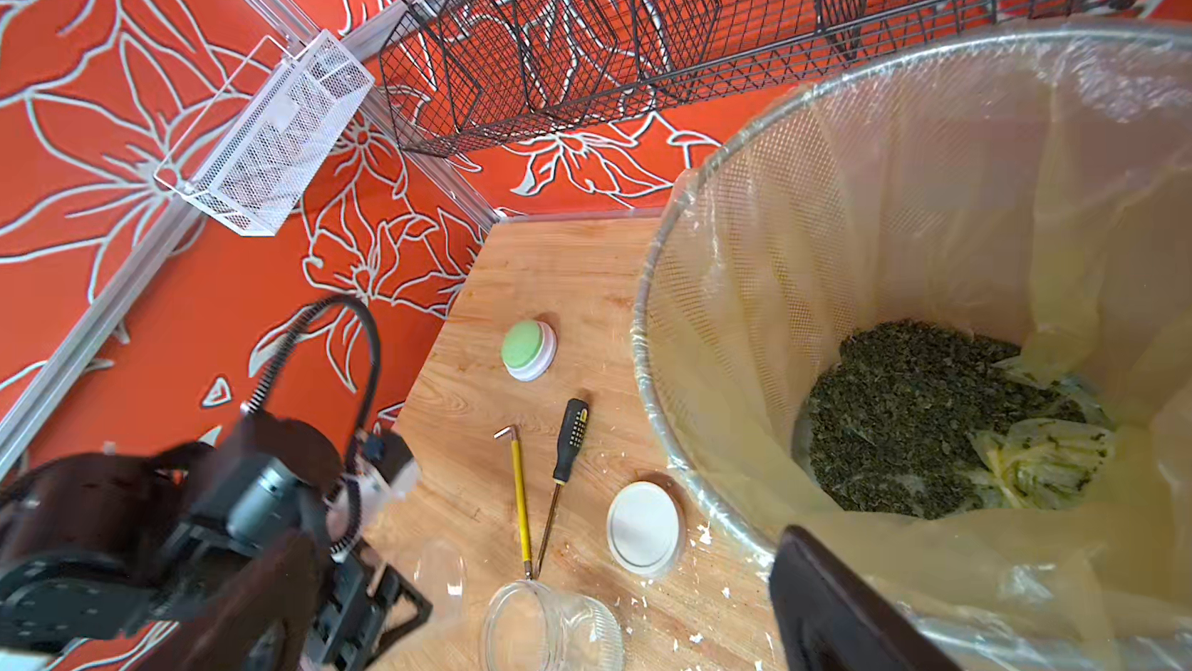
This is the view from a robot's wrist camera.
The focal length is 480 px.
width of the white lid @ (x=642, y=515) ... 7.9 centimeters.
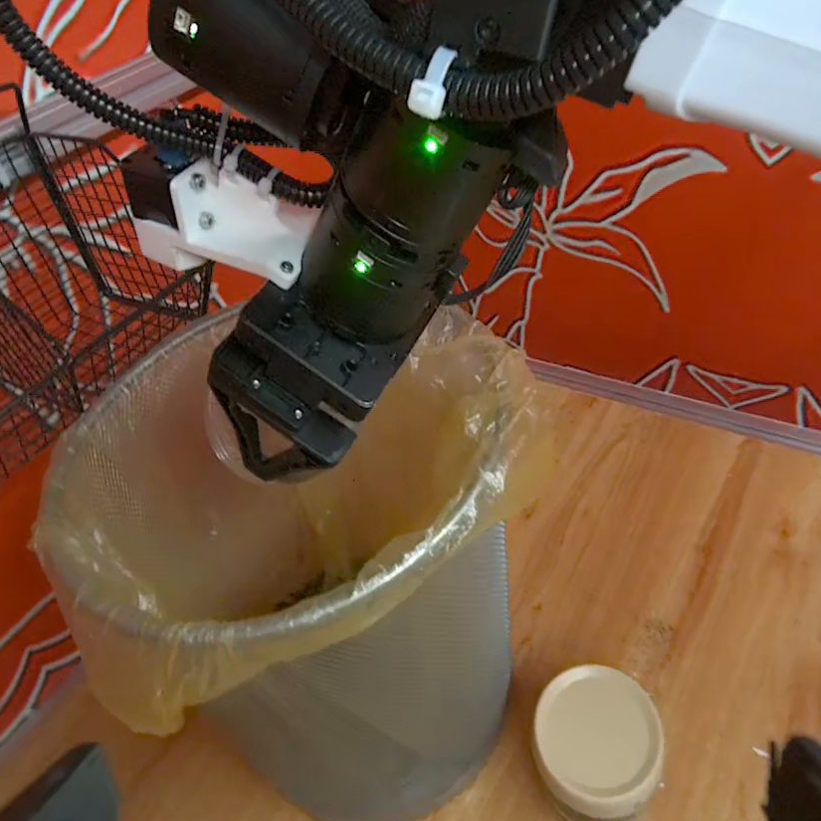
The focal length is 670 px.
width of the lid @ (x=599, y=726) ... 7.8 centimeters.
